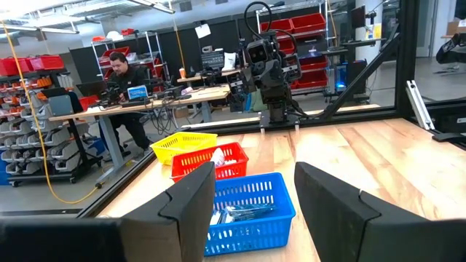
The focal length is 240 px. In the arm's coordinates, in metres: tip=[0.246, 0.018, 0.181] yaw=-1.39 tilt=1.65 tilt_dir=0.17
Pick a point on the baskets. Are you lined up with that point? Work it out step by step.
Baskets: pixel (247, 212)
Going straight down, the gripper lands: below the image
Offset right in the image ~ -0.012 m
Offset up in the image ~ 0.221 m
Image right, in the arm's axes = (cos(yaw), sin(yaw)) = (cos(-1.39), sin(-1.39)) = (0.180, -0.984)
Image up, in the arm's axes = (-sin(yaw), cos(yaw)) = (0.984, 0.180)
Move = offset right * image right + offset up * image up = -0.012 * (0.180, -0.984) + 0.221 * (0.984, 0.180) = (0.215, 0.052) m
Target = tip + move = (0.246, 0.018) + (0.215, 0.052) = (0.461, 0.070) m
Length of the move = sqrt(0.215**2 + 0.052**2) = 0.221 m
Lined up (within 0.02 m)? 0.221 >= 0.02, so no
